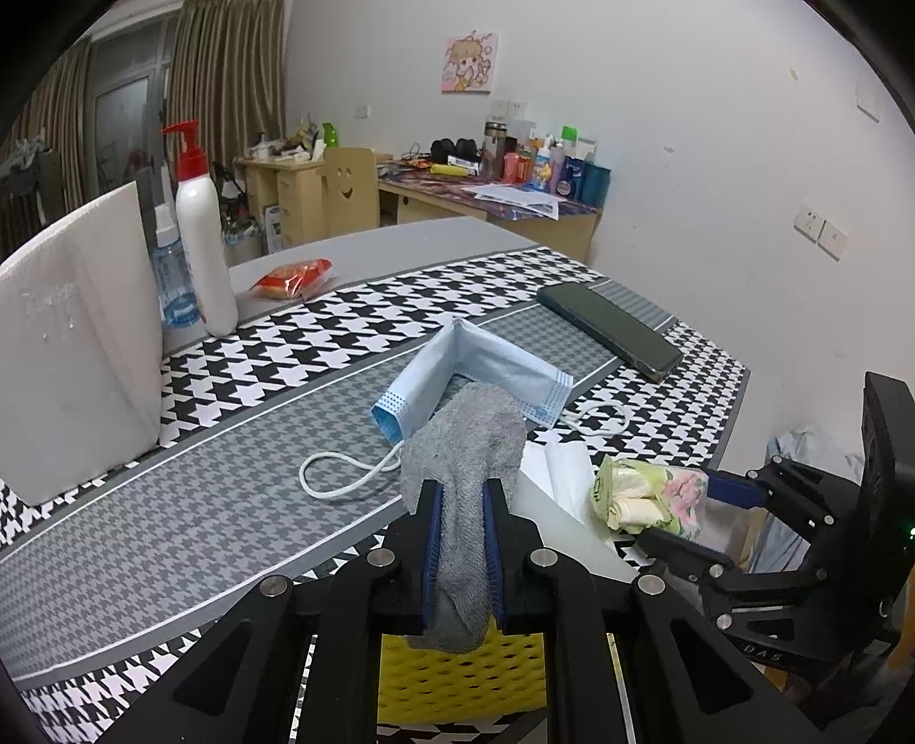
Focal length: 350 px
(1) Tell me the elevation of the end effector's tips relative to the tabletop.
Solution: I'd estimate 54 mm.
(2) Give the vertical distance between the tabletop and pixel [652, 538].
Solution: Its height is 27 mm.
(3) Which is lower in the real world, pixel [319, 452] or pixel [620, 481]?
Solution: It's pixel [319, 452].
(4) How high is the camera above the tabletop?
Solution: The camera is at 169 mm.
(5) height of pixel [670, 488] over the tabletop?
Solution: It's 35 mm up.
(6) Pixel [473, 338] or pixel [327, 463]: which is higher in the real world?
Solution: It's pixel [473, 338].
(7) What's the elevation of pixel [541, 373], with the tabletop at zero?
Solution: Its height is 34 mm.
